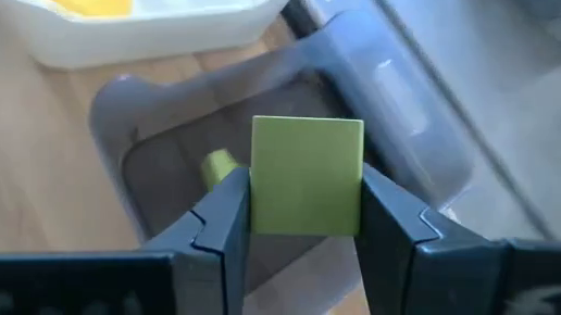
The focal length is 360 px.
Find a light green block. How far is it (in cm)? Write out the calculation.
Position in the image: (306, 148)
Endpoints: (304, 233), (308, 118)
Size in the image = sqrt((308 - 304)^2 + (233 - 118)^2) = 115 px
Physical size ≈ 2.9 cm
Distance from the camera = focal length * physical size / size in the image = 360 * 2.9 / 115 = 9.1 cm
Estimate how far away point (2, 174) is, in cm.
19.9
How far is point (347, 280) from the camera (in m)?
0.249
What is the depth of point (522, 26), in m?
2.248
